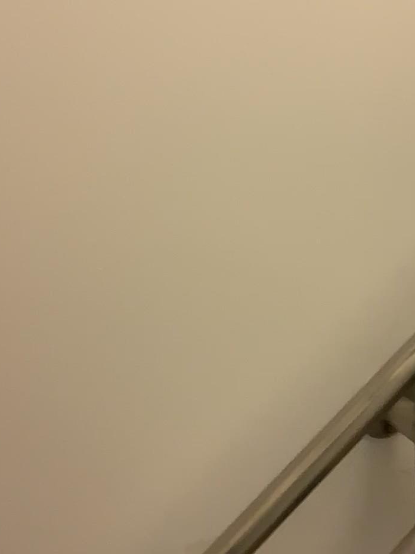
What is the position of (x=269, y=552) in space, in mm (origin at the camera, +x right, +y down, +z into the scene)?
(66, 289, 1021)

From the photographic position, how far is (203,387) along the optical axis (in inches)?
36.7

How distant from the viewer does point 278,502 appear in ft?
2.95

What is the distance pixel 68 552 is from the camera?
924mm

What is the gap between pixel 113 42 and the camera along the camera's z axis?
0.80 m

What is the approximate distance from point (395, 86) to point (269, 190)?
164 millimetres

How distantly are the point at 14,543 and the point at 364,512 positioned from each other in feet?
1.26

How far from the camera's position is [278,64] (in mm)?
864

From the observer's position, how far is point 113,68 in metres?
0.80

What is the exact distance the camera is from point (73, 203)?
83cm

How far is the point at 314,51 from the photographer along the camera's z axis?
0.87 m

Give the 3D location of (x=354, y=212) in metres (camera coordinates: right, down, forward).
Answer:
(0.15, -0.06, 0.94)

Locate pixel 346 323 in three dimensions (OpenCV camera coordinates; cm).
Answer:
(14, 5, 98)

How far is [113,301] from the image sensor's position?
0.87 metres
